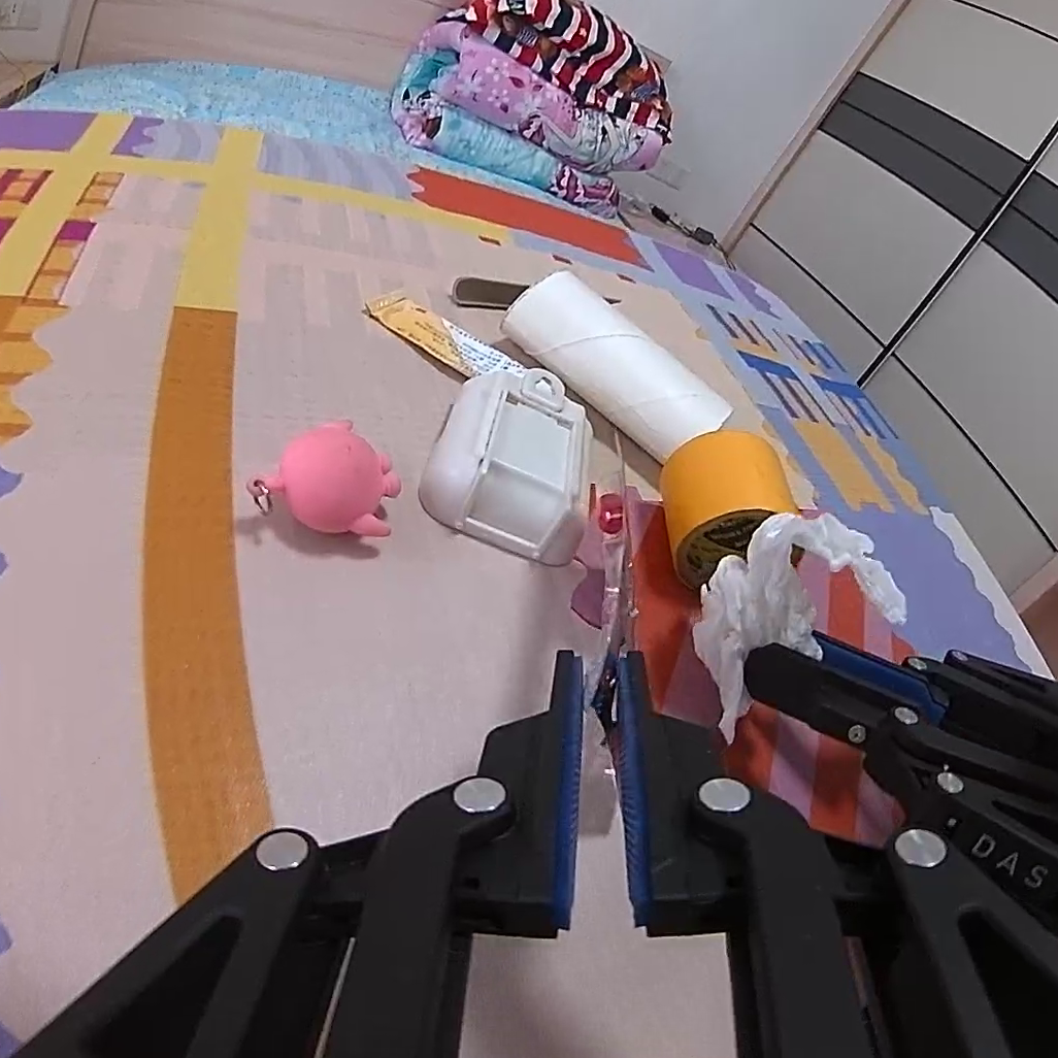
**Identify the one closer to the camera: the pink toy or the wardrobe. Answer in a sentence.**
The pink toy is closer.

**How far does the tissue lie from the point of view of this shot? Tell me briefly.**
Close to 169 mm.

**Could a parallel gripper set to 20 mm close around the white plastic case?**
Nope.

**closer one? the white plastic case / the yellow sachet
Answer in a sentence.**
The white plastic case is in front.

